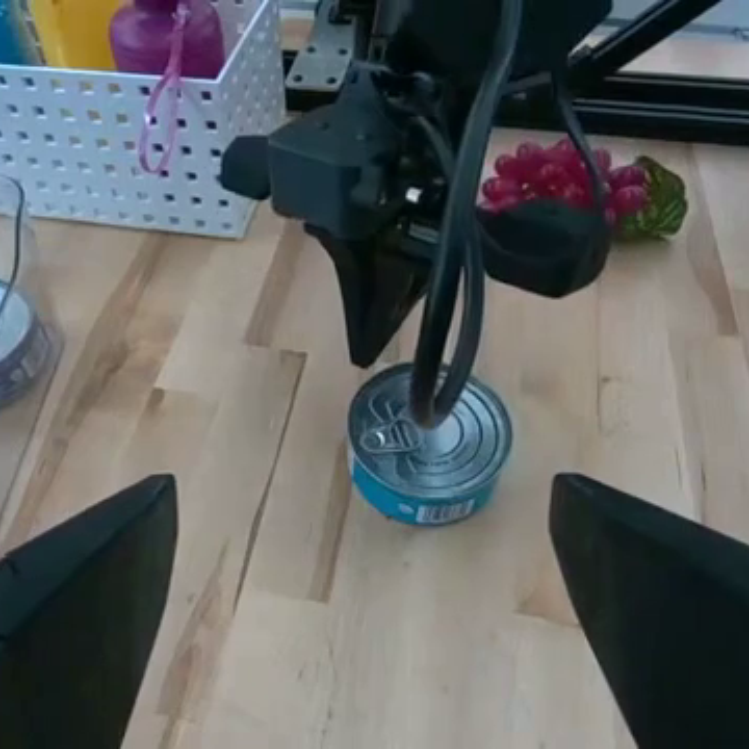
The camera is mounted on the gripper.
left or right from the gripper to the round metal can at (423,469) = right
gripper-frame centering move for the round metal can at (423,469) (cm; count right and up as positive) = 5, -10
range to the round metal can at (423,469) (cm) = 33
